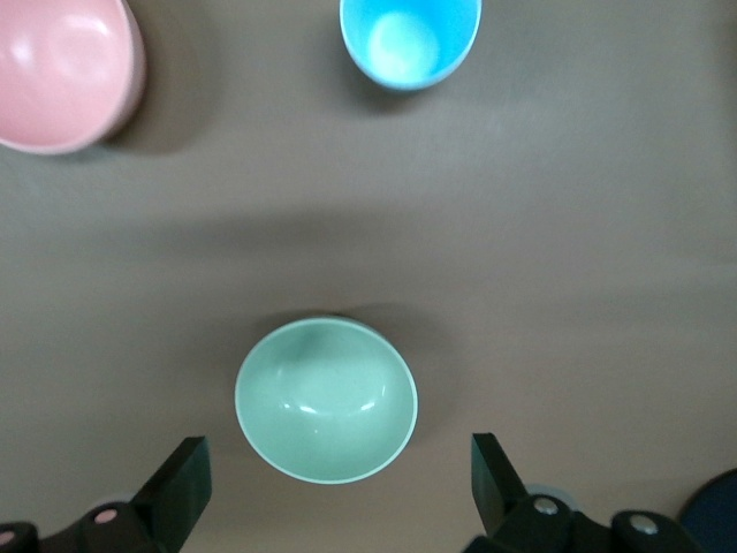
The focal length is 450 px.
what is distance of the point at (612, 280) to the camera
Round it. Tell me briefly.
Looks like 35 cm.
Which one is more in the foreground, the point at (437, 278) or the point at (38, 482)? Answer in a sentence.
Pretty sure it's the point at (437, 278).
I'm trying to figure out if the point at (570, 520) or the point at (293, 168) is closer to the camera. Which? Answer in a sentence.
The point at (570, 520) sits closer.
Looking at this photo, what's the depth of the point at (561, 328)? Round it. Tell me briefly.
Estimated at 36 cm.
Guess how far the point at (337, 345) is from the lens. Round it. Tell me briefly.
Looks like 37 cm.
